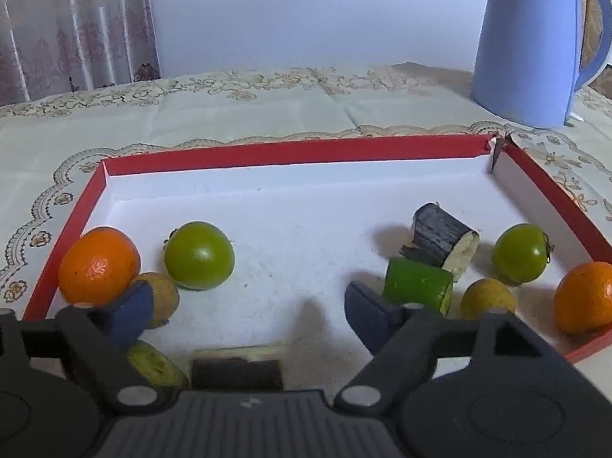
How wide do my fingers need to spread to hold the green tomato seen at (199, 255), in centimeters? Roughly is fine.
approximately 4 cm
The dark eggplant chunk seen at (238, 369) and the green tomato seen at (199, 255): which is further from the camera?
the green tomato
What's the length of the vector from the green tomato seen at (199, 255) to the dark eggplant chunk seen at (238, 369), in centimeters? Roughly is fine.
approximately 7 cm
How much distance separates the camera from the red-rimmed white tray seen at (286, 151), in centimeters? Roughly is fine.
approximately 27 cm
